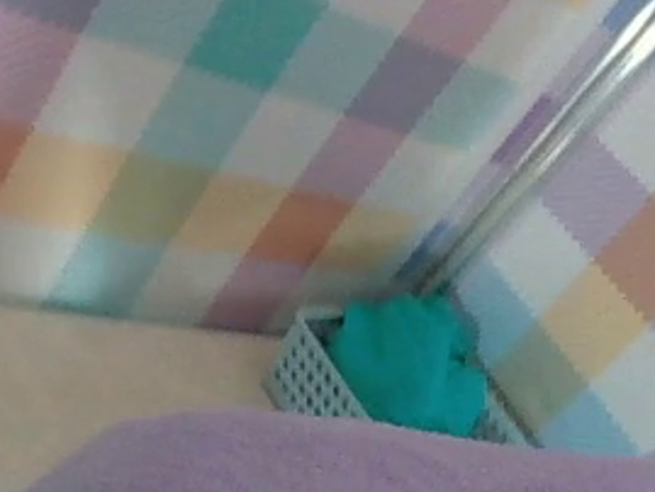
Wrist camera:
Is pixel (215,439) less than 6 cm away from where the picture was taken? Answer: Nope
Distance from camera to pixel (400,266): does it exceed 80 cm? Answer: Yep
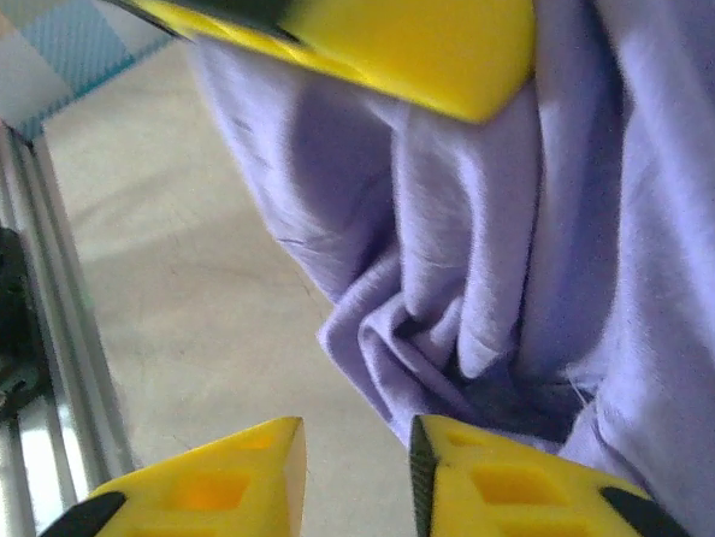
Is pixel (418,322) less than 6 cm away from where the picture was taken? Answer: Nope
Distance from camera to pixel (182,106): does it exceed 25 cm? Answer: Yep
